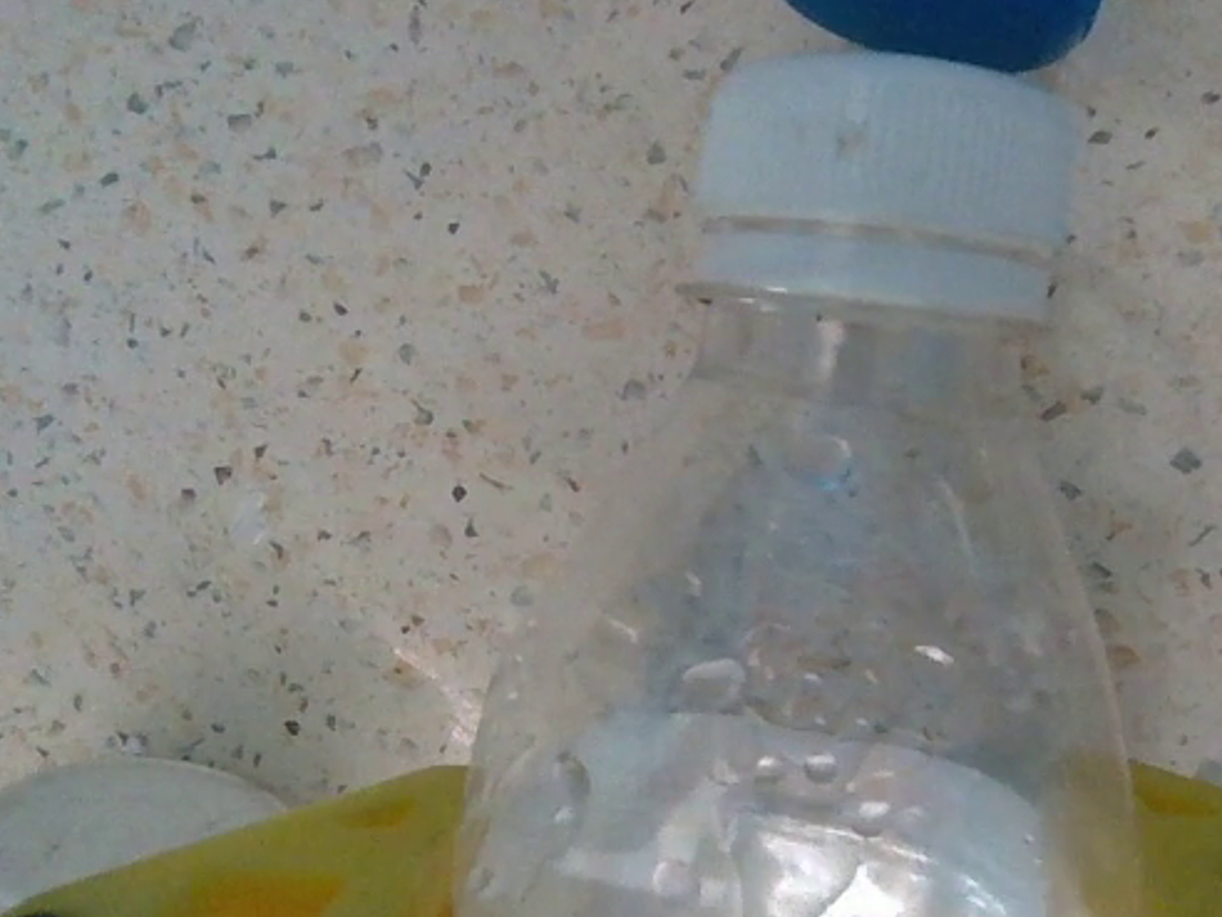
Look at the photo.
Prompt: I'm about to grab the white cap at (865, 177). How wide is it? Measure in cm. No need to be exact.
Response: 2 cm

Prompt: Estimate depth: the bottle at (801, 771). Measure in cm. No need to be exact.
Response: 7 cm

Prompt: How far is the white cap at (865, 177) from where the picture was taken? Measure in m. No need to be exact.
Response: 0.07 m

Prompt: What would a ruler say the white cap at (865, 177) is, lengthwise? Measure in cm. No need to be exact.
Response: 3 cm

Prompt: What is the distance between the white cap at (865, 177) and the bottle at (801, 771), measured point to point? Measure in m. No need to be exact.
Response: 0.04 m

